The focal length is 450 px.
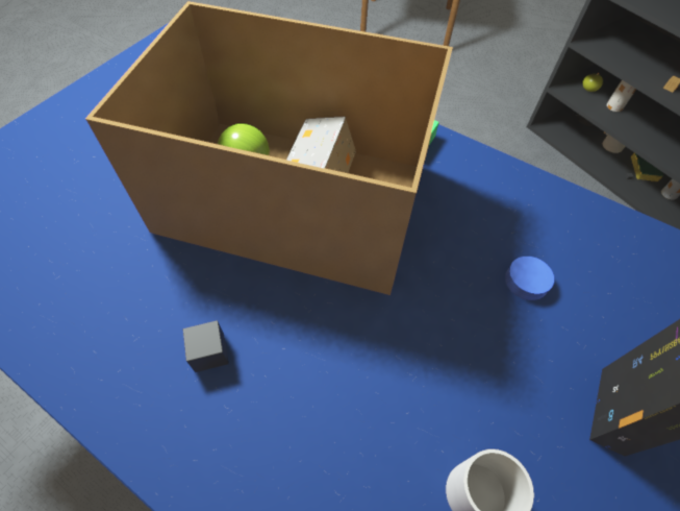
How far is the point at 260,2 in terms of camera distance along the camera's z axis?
227.8 centimetres

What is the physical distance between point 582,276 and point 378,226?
1.144 ft

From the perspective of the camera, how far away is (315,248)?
0.596 metres

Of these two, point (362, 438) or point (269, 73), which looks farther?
point (269, 73)

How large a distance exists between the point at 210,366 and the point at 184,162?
0.255m

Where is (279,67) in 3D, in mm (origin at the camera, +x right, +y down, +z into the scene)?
(-93, -287, 686)

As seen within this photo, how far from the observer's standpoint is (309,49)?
2.123 ft

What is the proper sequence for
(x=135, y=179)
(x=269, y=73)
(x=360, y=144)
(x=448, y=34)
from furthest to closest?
(x=448, y=34) > (x=360, y=144) > (x=269, y=73) > (x=135, y=179)

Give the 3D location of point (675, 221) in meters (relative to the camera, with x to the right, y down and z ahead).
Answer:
(1.135, -0.115, 1.554)

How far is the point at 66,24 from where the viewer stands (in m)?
2.140

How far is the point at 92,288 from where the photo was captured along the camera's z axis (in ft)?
2.082

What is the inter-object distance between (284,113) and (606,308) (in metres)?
0.574

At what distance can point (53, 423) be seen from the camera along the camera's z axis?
1.156 m

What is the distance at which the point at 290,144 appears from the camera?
0.796m

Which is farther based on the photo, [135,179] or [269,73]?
[269,73]

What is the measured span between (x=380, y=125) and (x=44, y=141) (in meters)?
0.595

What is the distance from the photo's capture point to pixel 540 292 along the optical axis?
62.6 centimetres
